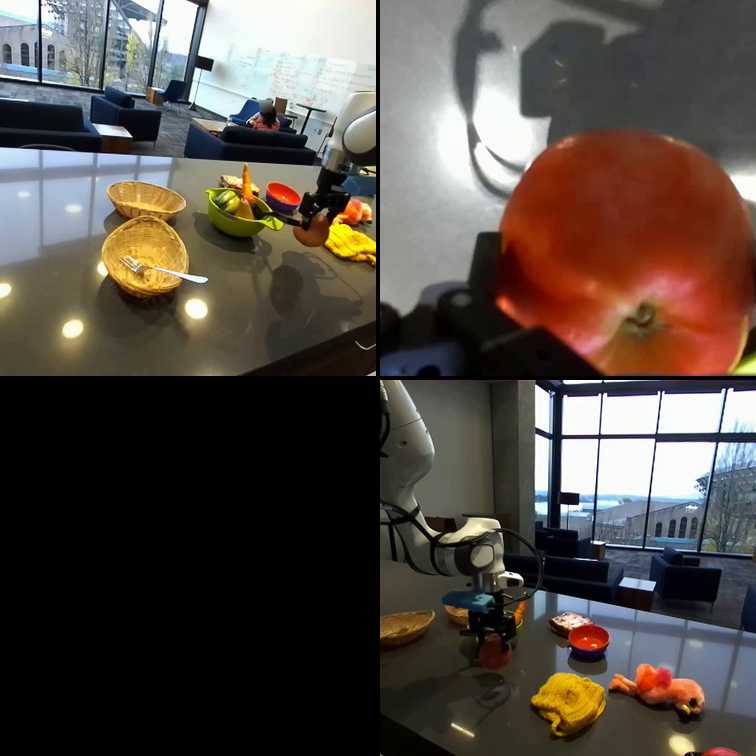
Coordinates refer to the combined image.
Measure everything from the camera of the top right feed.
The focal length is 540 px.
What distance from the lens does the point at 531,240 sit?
143 mm

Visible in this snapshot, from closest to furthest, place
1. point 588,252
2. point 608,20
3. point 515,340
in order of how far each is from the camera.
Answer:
point 515,340, point 588,252, point 608,20

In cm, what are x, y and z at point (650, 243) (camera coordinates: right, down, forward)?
(2.0, 1.4, 13.5)

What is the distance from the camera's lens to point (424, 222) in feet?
0.905

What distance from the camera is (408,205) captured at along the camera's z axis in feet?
0.894

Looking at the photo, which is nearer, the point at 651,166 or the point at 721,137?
the point at 651,166

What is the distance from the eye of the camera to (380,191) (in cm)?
27.0

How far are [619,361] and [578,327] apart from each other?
0.016m

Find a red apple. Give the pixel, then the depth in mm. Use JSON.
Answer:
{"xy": [622, 217], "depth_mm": 137}

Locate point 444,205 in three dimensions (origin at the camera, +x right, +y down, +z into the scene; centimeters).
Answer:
(-6.4, 0.9, 27.3)

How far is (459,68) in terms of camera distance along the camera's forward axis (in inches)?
9.93

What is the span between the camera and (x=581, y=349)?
136mm

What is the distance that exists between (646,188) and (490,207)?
0.145m

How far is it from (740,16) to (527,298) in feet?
0.570

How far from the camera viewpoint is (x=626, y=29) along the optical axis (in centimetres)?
24.8

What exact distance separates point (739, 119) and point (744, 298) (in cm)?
13.5

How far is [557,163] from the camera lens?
0.153m
